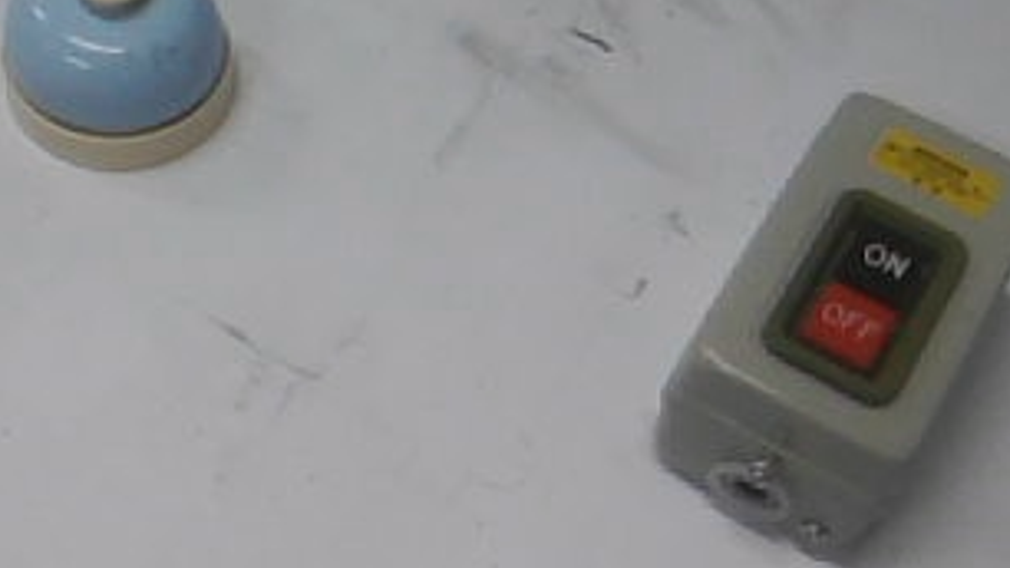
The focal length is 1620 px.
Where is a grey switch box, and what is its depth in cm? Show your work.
Pixel: (813, 378)
Opposite edges: (742, 521), (939, 128)
Apparent size = √((939 − 742)² + (521 − 128)²) = 440 px
True size ≈ 10.7 cm
Distance from the camera = focal length × true size / apparent size = 1620 × 10.7 / 440 = 39.4 cm
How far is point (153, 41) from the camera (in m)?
0.418
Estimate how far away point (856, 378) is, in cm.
36.1
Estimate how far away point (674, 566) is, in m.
0.394
